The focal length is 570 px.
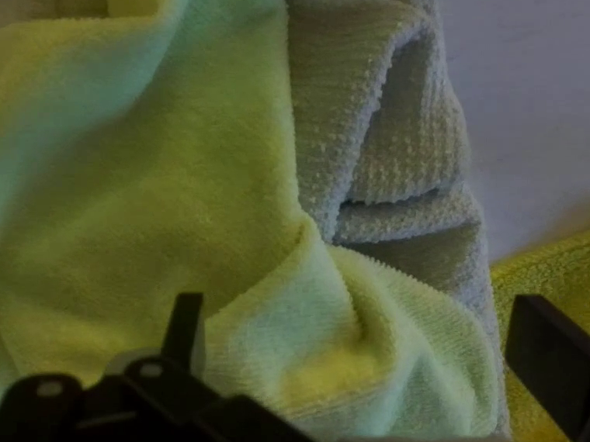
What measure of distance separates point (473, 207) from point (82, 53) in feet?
0.499

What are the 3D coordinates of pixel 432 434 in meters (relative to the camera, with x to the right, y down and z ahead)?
(0.052, 0.083, 0.222)

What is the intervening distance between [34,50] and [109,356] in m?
0.109

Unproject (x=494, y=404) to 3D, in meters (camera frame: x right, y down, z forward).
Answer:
(0.081, 0.075, 0.239)

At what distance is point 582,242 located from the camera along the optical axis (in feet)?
0.843

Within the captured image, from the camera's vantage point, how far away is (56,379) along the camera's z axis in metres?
0.104

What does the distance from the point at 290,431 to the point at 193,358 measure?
4.3 centimetres

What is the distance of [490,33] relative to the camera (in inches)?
9.08

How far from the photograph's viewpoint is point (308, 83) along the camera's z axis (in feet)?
0.651

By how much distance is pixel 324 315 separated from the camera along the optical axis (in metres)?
0.195

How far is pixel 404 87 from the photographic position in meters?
0.203

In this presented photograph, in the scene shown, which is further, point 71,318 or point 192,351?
point 71,318

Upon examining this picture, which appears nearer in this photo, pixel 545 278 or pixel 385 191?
pixel 385 191

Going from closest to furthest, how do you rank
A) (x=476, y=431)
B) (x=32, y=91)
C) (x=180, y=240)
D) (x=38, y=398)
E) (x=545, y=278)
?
(x=38, y=398)
(x=32, y=91)
(x=180, y=240)
(x=476, y=431)
(x=545, y=278)

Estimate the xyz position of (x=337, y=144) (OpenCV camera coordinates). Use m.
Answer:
(0.014, -0.026, 0.194)

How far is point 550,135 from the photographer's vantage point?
24.7 cm

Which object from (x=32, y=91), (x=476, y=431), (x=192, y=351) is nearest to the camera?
(x=192, y=351)

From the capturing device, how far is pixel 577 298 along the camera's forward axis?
26.3 centimetres

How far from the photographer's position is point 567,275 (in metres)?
0.261

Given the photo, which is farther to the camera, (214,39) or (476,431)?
(476,431)

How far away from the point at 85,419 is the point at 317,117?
0.126m

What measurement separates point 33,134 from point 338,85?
0.337 feet

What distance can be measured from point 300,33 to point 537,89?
4.05 inches
